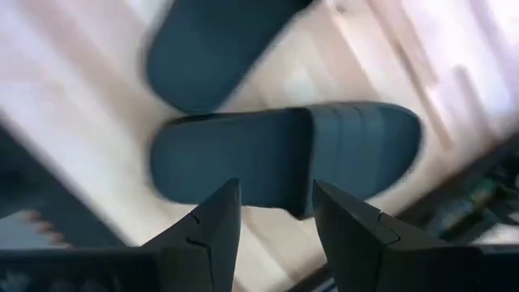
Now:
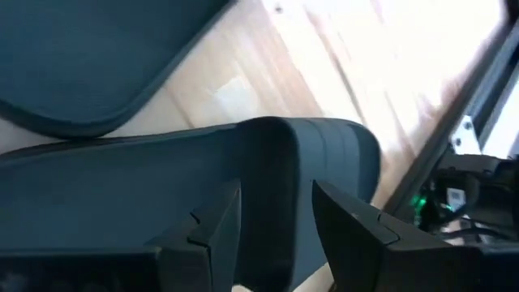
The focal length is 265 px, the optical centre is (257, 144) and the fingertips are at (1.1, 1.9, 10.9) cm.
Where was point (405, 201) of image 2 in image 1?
[463, 181]
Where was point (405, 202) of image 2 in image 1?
[463, 181]
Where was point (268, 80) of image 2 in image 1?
[324, 69]
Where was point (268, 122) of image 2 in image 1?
[300, 111]
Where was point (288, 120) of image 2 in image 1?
[313, 111]
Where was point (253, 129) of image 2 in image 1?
[291, 115]
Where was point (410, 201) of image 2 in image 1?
[469, 182]
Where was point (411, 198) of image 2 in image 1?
[471, 179]
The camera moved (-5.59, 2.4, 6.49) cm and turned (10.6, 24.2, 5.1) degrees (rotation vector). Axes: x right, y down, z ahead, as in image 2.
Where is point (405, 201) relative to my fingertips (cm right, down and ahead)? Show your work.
Match in image 1: (463, 181)
Lens distortion: small
Corrected for the turn = (463, 181) rotated by (-10.6, -24.2, -5.1) degrees = (329, 210)
Parallax in x = 329 - 405 = -76 px
Pixels from centre = 329 - 257 = 72 px
Depth = (focal length * move right - pixels from centre * move ahead) / parallax = (265 * (-5.59) - 72 * 6.49) / (-76) = (-1481.35 - 467.28) / (-76) = -1948.63 / (-76) = 25.6 cm
Right of the camera: about 14.4 cm
Down from the camera: about 5.6 cm
From the fingertips = (right, down, depth) - fingertips = (14.4, 5.6, 25.6) - (1.1, 1.9, 10.9) = (13.3, 3.7, 14.7) cm
Between the fingers? no
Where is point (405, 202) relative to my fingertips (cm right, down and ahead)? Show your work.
Match in image 1: (463, 181)
Lens distortion: small
Corrected for the turn = (463, 181) rotated by (-10.6, -24.2, -5.1) degrees = (329, 210)
Parallax in x = 329 - 405 = -76 px
Pixels from centre = 329 - 257 = 72 px
Depth = (focal length * move right - pixels from centre * move ahead) / parallax = (265 * (-5.59) - 72 * 6.49) / (-76) = (-1481.35 - 467.28) / (-76) = -1948.63 / (-76) = 25.6 cm
Right of the camera: about 14.4 cm
Down from the camera: about 5.7 cm
From the fingertips = (right, down, depth) - fingertips = (14.4, 5.7, 25.6) - (1.1, 1.9, 10.9) = (13.3, 3.8, 14.7) cm
Between the fingers? no
